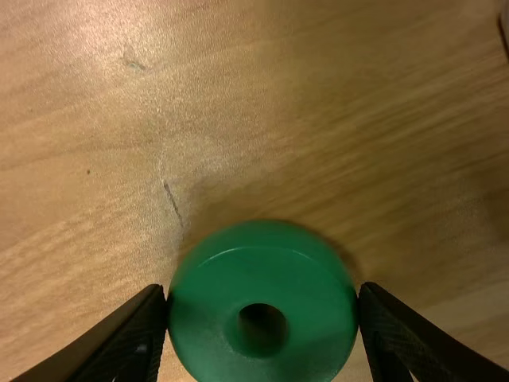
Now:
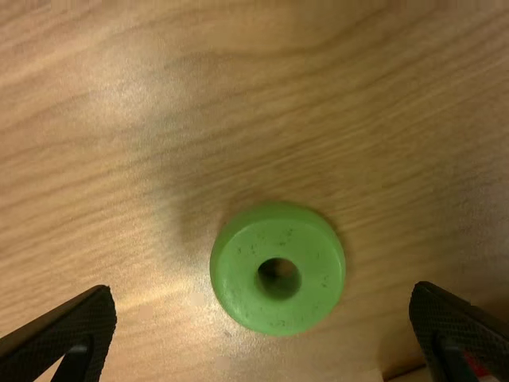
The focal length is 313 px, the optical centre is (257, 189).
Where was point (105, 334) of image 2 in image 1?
on the gripper
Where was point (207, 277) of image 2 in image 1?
out of view
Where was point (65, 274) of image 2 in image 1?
out of view
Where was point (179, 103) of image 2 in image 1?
out of view
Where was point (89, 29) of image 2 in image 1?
out of view
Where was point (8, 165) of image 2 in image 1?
out of view
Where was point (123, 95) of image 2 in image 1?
out of view
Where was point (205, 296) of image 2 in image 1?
out of view
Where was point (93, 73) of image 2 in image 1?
out of view
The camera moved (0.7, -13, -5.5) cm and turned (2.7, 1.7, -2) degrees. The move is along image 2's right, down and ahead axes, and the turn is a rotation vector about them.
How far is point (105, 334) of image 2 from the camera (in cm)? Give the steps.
In image 1: it moves with the camera, so can't triangulate
Estimated depth ~ 7.5 cm
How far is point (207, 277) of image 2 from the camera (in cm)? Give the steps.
In image 1: out of view, so can't triangulate
Estimated depth ~ 13.7 cm
